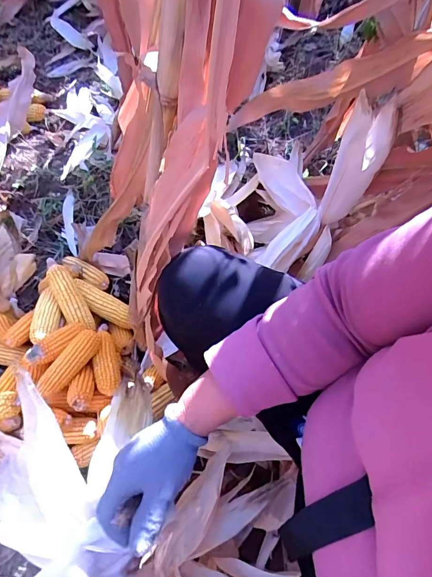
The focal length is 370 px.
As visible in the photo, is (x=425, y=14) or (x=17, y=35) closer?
(x=425, y=14)

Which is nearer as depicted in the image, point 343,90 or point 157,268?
point 157,268

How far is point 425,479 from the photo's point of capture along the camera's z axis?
0.22m

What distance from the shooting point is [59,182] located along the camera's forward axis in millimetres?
1017

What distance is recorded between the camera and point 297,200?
737mm

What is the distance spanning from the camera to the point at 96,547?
1.280 ft

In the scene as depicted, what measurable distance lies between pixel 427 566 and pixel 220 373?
0.726 ft

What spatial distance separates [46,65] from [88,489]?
153.7 centimetres

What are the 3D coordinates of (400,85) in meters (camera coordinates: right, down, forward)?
(0.364, -0.401, 0.738)

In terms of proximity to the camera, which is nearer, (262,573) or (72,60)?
(262,573)

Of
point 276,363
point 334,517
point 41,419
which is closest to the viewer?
point 334,517

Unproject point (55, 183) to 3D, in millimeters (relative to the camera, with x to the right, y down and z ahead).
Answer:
(-438, -285, 1018)

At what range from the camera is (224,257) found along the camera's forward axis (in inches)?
17.72

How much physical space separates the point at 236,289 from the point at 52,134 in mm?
1048

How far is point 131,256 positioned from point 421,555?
0.52 meters

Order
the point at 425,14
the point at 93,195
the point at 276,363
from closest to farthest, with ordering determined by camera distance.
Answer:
1. the point at 276,363
2. the point at 425,14
3. the point at 93,195

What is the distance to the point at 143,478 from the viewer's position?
363mm

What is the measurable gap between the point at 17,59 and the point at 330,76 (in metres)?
1.16

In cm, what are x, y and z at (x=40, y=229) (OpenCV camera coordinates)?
(-45.8, -15.4, 97.3)

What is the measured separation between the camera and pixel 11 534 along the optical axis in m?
0.42

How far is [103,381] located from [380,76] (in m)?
0.79

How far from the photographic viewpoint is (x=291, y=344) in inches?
14.18

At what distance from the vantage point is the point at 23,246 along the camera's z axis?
36.41 inches
